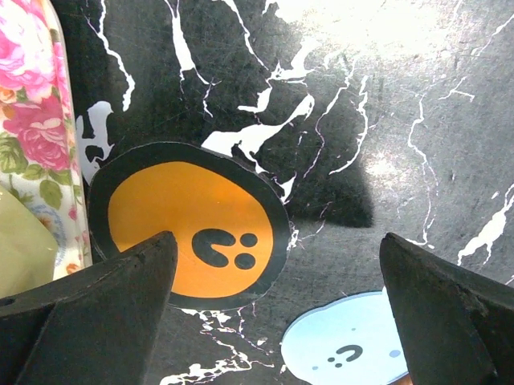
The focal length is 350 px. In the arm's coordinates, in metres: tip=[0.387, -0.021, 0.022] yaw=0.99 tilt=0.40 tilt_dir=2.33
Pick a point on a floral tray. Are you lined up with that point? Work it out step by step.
Floral tray: pixel (11, 112)
Spot straight below the gripper: (276, 229)
Error right in the image ≈ -0.092 m
Error up in the image ≈ 0.056 m
Image right, in the arm's axes = (cos(yaw), sin(yaw)) = (cos(0.99), sin(0.99)) = (0.549, 0.836)
Image up, in the arm's axes = (-sin(yaw), cos(yaw)) = (-0.836, 0.549)
Move = error right * image right + error up * image up = -0.092 * (0.549, 0.836) + 0.056 * (-0.836, 0.549) = (-0.097, -0.046) m
Goal = tip + move = (0.387, -0.021) + (-0.097, -0.046) = (0.290, -0.067) m
Distance to move = sqrt((-0.097)^2 + (-0.046)^2) = 0.107 m
Lined up (within 0.02 m)? 0.107 >= 0.02, so no
